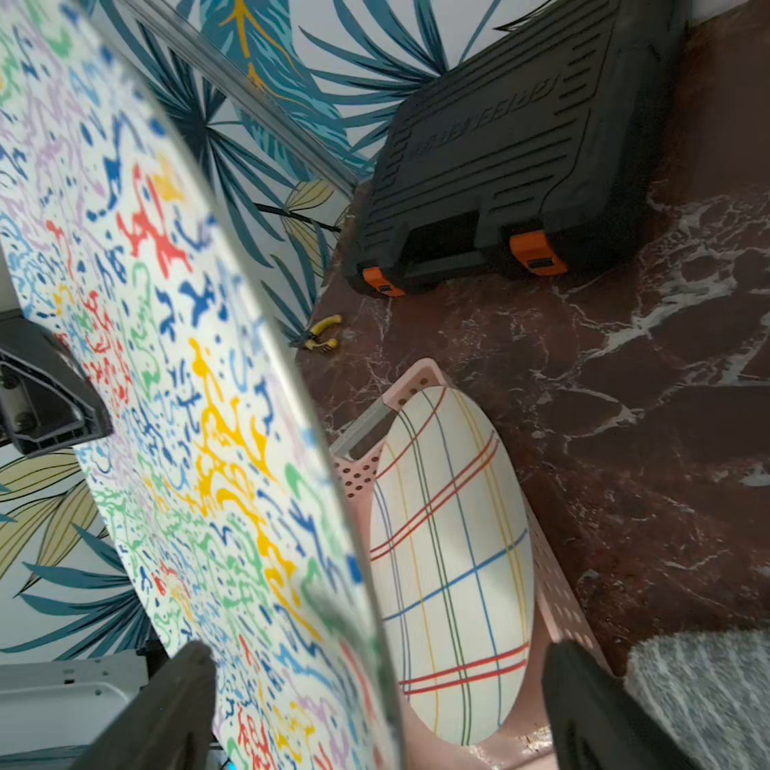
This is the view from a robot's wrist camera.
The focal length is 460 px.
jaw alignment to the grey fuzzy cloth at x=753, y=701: right 18.2 centimetres / down 13.3 centimetres
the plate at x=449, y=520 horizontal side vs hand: right
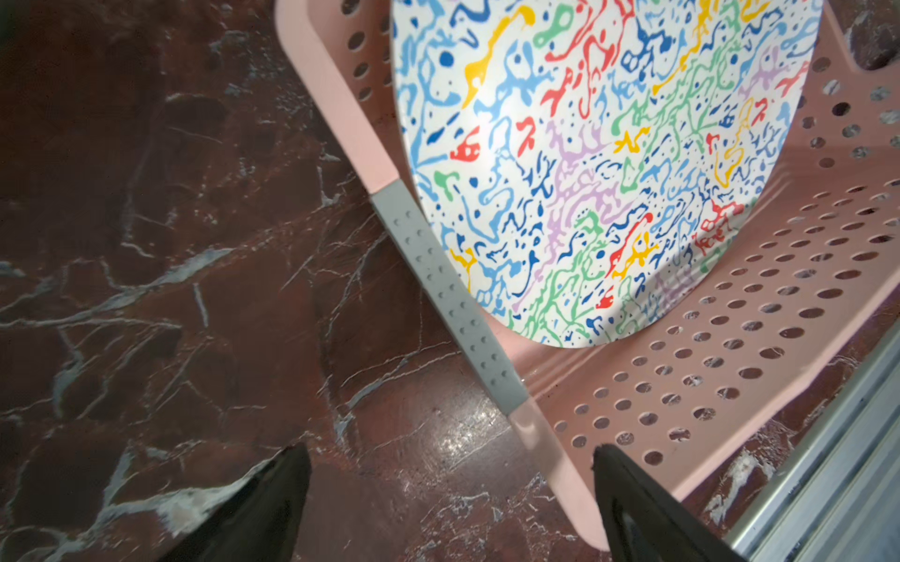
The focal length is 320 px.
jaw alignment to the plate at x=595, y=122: right 7.1 centimetres / up 8.3 centimetres
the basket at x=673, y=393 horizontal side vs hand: right
